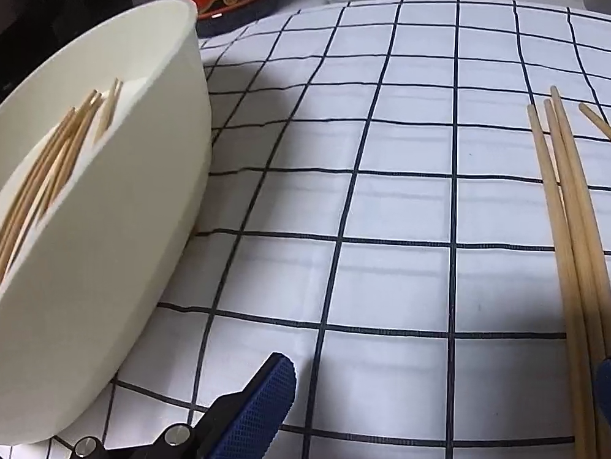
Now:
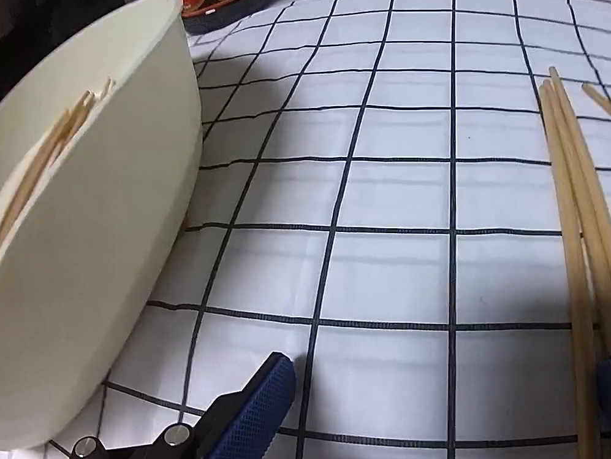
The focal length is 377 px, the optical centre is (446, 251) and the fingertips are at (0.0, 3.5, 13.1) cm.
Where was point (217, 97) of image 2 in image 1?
[224, 103]
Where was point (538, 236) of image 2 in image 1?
[534, 251]
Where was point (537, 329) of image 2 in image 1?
[533, 339]
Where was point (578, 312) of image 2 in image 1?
[573, 322]
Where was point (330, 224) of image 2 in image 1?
[337, 235]
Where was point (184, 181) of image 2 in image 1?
[196, 187]
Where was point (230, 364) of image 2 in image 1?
[239, 364]
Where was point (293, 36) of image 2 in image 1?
[300, 45]
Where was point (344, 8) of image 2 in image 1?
[350, 19]
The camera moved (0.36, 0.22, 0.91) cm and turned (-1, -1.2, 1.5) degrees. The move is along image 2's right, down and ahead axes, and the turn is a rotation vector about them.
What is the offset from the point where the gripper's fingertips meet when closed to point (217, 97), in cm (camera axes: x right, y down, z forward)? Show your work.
Match in image 1: (224, 103)
Lens distortion: too large to triangulate
Depth by eye ≈ 19.7 cm
Right of the camera ≈ -14.9 cm
Down from the camera ≈ -10.1 cm
From the fingertips = (right, down, depth) - fingertips = (-14.9, -10.1, 19.7) - (0.0, 3.5, 13.1) = (-14.9, -13.6, 6.6) cm
Is that point where the fingertips would close? no
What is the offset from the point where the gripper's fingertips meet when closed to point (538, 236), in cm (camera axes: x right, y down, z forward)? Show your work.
Match in image 1: (534, 251)
Lens distortion: small
Corrected for the turn = (534, 251) rotated by (1, 1.2, -1.5) degrees = (542, 242)
Parallax in y = 242 - 236 = 6 px, too small to triangulate
Depth by eye ≈ 14.5 cm
Right of the camera = (x - centre x) * depth / focal length = (538 - 446) * 14.5 / 377 = 3.5 cm
Down from the camera = (y - centre y) * depth / focal length = (236 - 251) * 14.5 / 377 = -0.6 cm
From the fingertips = (right, down, depth) - fingertips = (3.5, -0.6, 14.5) - (0.0, 3.5, 13.1) = (3.5, -4.1, 1.4) cm
Is that point where the fingertips would close? no
